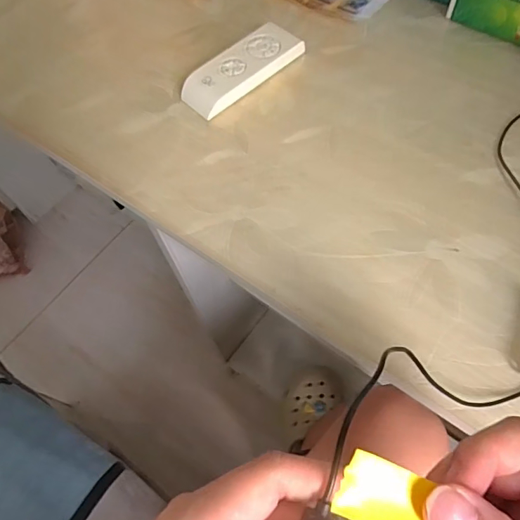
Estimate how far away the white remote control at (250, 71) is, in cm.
44.1
